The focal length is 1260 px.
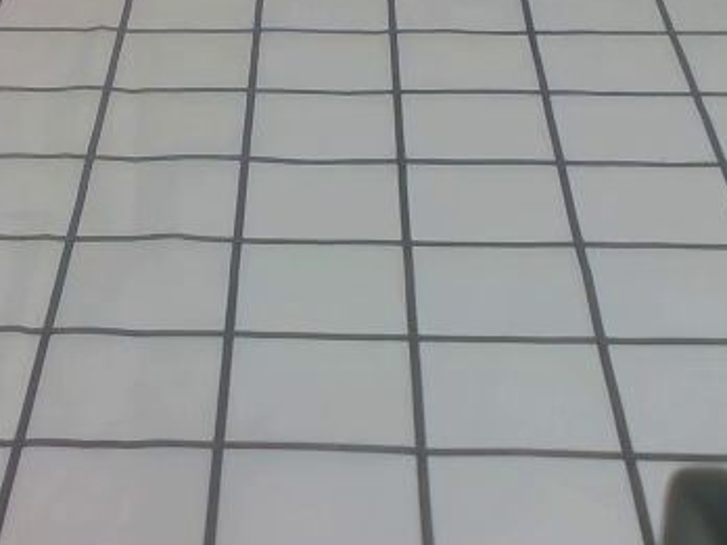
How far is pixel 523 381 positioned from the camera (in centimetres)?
31.4

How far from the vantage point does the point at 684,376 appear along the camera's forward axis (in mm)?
318

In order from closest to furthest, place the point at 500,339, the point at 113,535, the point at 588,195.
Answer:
the point at 113,535 → the point at 500,339 → the point at 588,195

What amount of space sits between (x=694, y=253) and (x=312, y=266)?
10.4 cm

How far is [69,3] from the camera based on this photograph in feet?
1.495

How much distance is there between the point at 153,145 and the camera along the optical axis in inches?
15.30

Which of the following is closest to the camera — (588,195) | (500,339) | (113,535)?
(113,535)

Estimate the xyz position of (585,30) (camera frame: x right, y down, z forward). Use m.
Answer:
(0.076, -0.083, 0.447)

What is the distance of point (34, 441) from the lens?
0.293m

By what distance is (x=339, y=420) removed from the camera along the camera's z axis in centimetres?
30.1

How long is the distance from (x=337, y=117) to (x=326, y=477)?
0.150m

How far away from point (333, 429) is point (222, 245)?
7.6 centimetres

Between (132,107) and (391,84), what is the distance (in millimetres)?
85

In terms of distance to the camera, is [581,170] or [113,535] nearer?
[113,535]

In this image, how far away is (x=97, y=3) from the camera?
456 millimetres

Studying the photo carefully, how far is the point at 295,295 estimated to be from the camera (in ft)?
1.101

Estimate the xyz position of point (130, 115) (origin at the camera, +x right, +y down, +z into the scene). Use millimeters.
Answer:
(-74, -50, 401)

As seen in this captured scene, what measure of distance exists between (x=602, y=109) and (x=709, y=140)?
3.4 centimetres

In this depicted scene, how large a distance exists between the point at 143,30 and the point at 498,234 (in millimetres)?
161

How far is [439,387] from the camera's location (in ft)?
1.020

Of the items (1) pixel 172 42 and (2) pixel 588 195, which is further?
(1) pixel 172 42

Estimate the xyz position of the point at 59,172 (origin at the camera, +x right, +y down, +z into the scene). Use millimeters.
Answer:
(-91, -30, 376)

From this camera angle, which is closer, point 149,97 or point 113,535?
point 113,535
